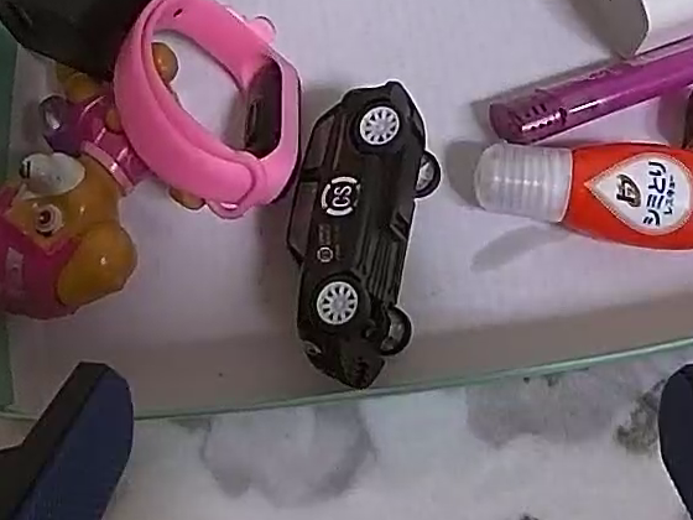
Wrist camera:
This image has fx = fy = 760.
> To get the pink watch sliding away from the red-orange bottle at pixel <665, 197>, which side of it do I hit, left or right, camera view?
right
> To remove the pink watch from the shot by discarding one half, left or right, which half goes?
left
